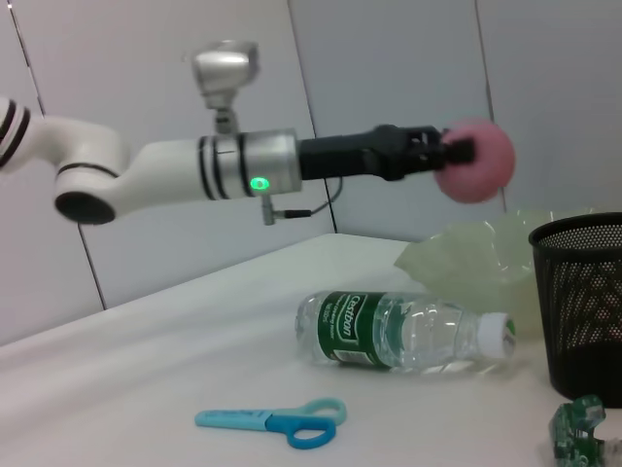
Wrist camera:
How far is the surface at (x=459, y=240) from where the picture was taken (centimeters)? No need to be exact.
64 centimeters

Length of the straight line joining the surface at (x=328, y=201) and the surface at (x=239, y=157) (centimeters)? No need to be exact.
54 centimeters

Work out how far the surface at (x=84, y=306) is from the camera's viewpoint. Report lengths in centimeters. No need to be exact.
85 centimeters

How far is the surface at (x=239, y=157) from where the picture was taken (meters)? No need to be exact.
0.50 meters

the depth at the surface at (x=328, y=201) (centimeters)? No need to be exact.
103 centimeters

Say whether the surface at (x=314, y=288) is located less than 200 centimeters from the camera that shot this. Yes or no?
yes

